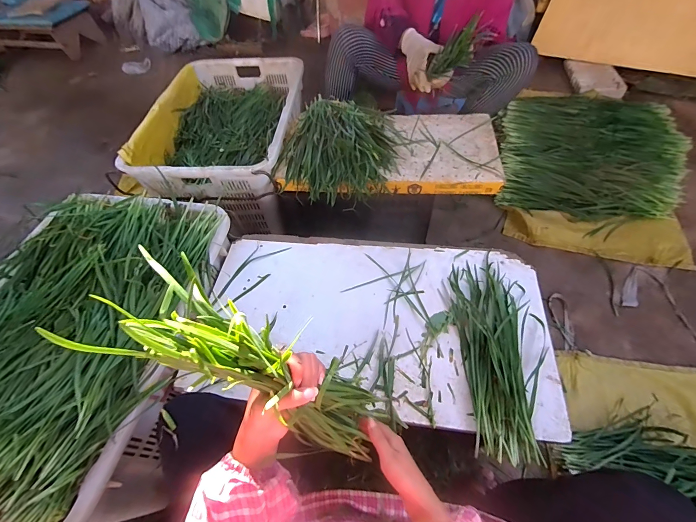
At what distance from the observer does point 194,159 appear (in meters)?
1.028

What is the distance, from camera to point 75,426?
0.486 metres

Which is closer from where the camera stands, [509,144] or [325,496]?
[325,496]

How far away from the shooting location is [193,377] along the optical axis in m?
0.638

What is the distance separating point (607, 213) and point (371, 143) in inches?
32.37

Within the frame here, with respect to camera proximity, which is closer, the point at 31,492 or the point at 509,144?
the point at 31,492

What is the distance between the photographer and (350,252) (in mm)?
781

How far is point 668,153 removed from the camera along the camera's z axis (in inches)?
42.44

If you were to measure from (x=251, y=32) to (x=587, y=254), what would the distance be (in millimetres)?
2081

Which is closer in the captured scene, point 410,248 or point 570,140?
point 410,248

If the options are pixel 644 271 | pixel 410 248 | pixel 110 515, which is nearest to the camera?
pixel 110 515

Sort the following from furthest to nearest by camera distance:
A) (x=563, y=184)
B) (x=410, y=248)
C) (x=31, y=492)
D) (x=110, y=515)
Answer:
(x=563, y=184), (x=410, y=248), (x=110, y=515), (x=31, y=492)

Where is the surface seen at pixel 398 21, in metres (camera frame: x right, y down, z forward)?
(0.166, -0.782, 1.070)

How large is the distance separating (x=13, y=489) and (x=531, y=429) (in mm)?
773

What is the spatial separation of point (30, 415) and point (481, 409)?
0.714 meters

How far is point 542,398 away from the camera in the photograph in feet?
1.866

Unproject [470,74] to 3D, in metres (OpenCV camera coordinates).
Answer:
(0.400, -0.605, 1.064)

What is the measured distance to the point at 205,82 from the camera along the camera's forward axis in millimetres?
1270

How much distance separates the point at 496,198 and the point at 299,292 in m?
0.836

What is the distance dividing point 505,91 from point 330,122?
0.607m

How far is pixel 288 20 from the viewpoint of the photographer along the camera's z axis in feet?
6.213

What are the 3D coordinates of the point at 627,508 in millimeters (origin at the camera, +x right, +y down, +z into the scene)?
(314, 279, 367)

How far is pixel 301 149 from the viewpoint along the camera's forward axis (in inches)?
36.10
